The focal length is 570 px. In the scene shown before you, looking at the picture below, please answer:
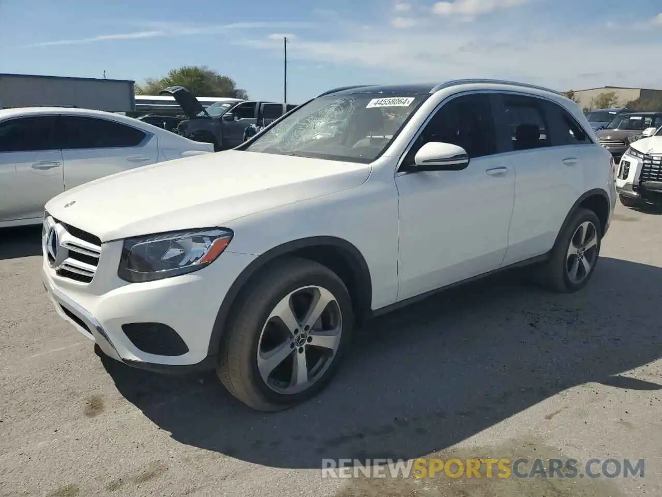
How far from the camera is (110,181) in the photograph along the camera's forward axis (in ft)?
11.5

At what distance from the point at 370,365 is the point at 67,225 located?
6.39 ft

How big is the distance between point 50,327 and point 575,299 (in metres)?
4.21

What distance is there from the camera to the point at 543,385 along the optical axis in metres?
3.42

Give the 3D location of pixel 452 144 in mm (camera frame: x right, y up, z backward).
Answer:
(792, 678, -3719)

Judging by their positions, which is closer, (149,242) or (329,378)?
(149,242)

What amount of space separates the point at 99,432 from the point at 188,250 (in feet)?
3.48

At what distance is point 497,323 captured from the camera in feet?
14.3

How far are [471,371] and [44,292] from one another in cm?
353

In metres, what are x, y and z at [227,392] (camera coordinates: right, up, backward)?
(-0.59, -0.81, -3.24)

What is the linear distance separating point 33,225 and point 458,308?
489 centimetres

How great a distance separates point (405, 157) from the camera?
11.4 feet

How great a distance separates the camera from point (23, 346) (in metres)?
3.77

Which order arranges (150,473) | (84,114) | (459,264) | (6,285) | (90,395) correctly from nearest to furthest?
(150,473), (90,395), (459,264), (6,285), (84,114)

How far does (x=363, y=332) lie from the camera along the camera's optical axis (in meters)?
4.16

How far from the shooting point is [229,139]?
55.5ft

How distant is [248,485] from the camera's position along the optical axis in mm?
2494

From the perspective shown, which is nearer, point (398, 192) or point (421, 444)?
point (421, 444)

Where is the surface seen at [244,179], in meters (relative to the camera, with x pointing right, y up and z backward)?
(-0.48, 0.38, -3.16)

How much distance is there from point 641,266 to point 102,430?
5470 millimetres

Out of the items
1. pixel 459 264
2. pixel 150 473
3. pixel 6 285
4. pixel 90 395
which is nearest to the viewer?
pixel 150 473

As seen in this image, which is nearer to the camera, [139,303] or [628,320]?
[139,303]

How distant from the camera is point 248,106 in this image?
60.4 feet
